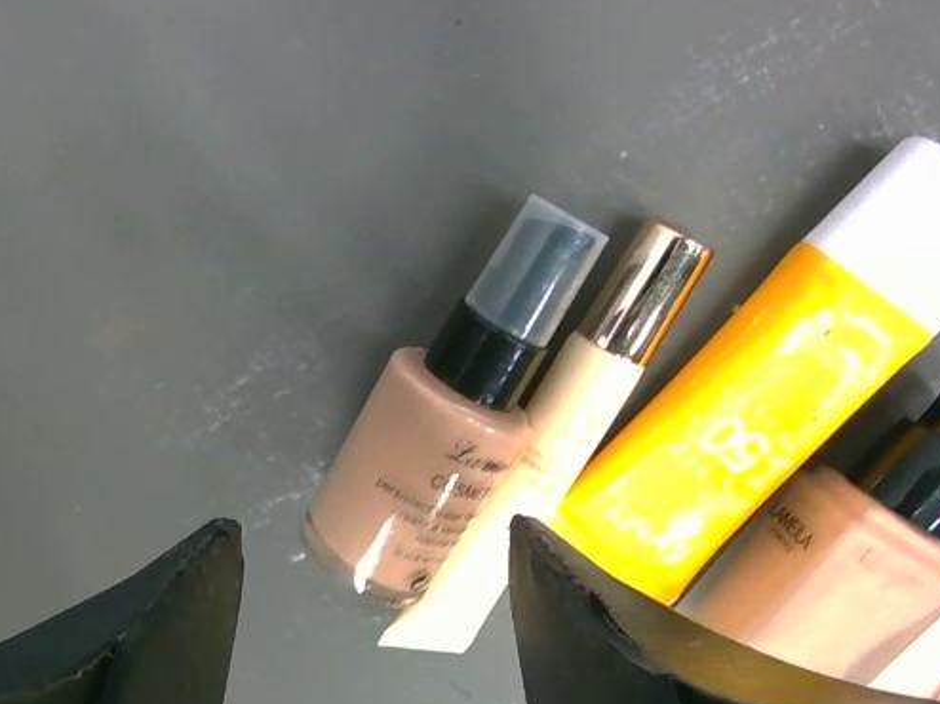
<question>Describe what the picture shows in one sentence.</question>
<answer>Several cosmetic bottles and tubes lie on a scuffed grey surface, with dark gripper fingers at the bottom edge of the view.</answer>
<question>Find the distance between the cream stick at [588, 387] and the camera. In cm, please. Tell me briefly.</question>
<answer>The camera is separated from the cream stick at [588, 387] by 17.0 centimetres.</answer>
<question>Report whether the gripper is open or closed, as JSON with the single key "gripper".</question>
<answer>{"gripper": "open"}</answer>
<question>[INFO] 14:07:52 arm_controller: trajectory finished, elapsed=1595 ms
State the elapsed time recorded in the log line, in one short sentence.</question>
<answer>The elapsed time was 1595 ms.</answer>
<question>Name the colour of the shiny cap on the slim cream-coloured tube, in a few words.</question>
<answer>Metallic gold</answer>
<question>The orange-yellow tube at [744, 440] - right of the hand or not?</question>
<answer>Yes</answer>
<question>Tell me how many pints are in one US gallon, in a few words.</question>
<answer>Eight US pints</answer>
